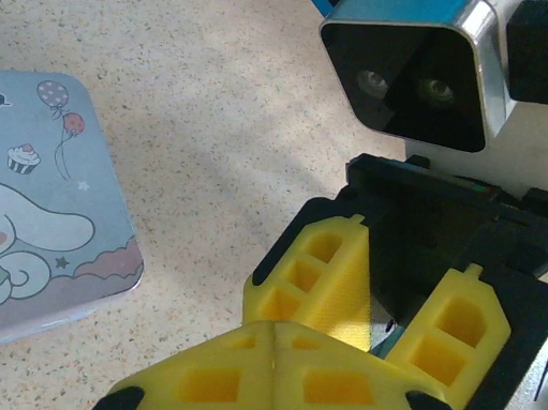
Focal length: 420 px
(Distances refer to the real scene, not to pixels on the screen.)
[INFO] Euclidean pixel (x=268, y=130)–pixel (x=204, y=289): 19 centimetres
[INFO] Euclidean pixel (x=72, y=370)–pixel (x=153, y=172): 15 centimetres
[INFO] pixel (x=245, y=150)-pixel (x=72, y=370) closer to camera: pixel (x=72, y=370)
[INFO] pixel (x=153, y=172) depth (from camera): 33 centimetres
[INFO] pixel (x=204, y=289) depth (from camera): 32 centimetres
[INFO] estimated depth of pixel (x=311, y=45): 56 centimetres
[INFO] camera depth of pixel (x=268, y=130): 43 centimetres
[INFO] pixel (x=237, y=115) → pixel (x=245, y=150) length: 4 centimetres
